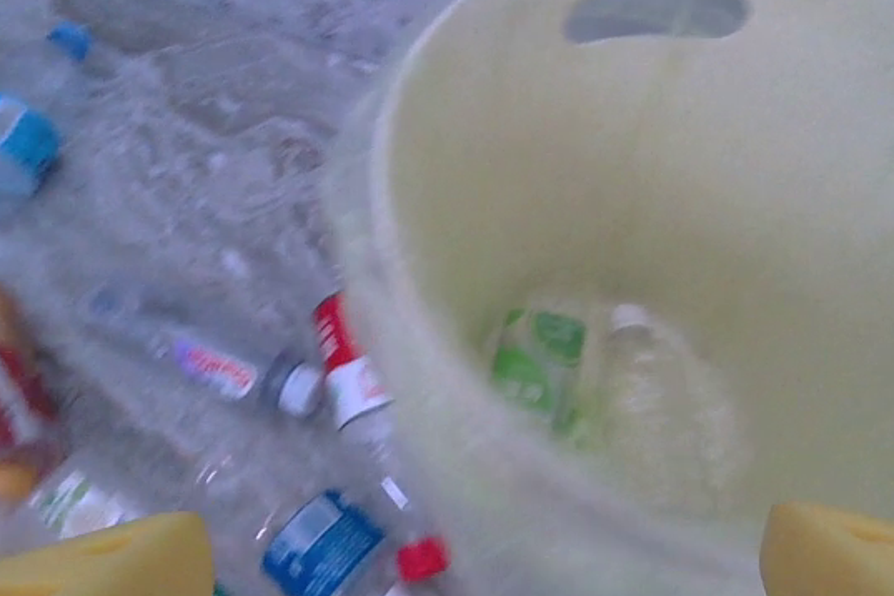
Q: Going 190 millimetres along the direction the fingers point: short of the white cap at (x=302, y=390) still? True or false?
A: true
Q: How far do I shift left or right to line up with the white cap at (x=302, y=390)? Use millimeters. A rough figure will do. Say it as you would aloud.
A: left by one hundred twenty millimetres
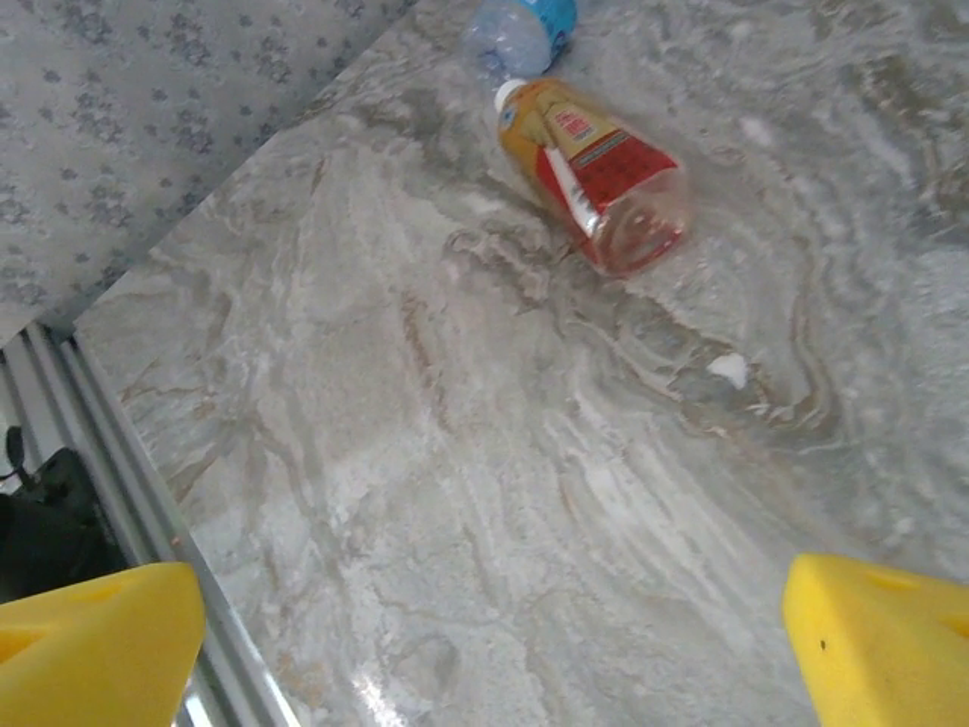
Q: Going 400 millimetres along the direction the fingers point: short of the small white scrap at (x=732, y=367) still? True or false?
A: false
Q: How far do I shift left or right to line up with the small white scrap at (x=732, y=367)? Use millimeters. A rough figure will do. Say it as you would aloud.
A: right by one hundred thirty-one millimetres
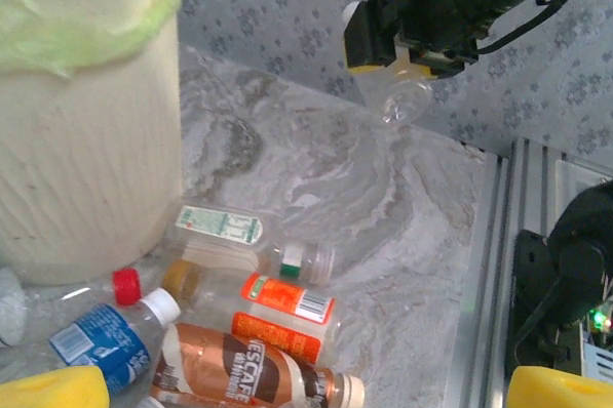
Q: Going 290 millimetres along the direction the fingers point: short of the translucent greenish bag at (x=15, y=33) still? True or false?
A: false
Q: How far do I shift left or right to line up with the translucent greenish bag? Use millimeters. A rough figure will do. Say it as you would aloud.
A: left by one hundred thirty-six millimetres
